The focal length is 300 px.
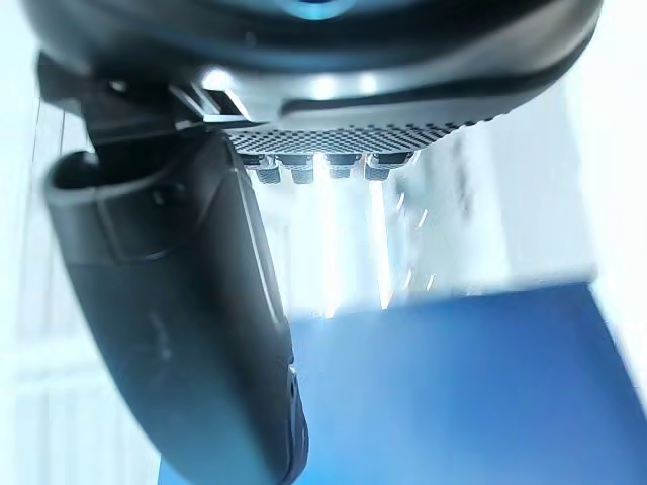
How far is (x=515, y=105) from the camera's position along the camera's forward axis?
64mm

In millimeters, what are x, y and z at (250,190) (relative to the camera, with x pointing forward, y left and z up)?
(68, 17, 12)

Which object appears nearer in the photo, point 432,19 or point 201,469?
point 432,19

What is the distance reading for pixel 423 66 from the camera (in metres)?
0.05

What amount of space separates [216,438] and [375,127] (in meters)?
0.07

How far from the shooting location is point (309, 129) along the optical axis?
0.220 feet

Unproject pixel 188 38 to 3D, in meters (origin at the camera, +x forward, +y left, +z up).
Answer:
(0.042, 0.019, 0.029)

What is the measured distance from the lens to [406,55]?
0.05 meters

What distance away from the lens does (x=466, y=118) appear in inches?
2.63

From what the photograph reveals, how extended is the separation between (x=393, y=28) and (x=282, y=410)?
3.10 inches

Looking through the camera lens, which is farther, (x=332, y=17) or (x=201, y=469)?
(x=201, y=469)

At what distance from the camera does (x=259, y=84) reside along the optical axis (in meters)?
0.05

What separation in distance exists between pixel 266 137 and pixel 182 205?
3.2 centimetres

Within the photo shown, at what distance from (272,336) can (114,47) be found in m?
0.06

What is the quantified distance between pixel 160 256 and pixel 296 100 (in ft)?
0.11

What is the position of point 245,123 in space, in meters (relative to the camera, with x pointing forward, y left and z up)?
(0.062, 0.017, 0.025)

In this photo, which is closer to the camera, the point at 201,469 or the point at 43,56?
the point at 43,56

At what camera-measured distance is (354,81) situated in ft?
0.17

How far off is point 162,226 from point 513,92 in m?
0.07

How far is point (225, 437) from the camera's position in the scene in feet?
0.21

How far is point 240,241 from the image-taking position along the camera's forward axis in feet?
0.18
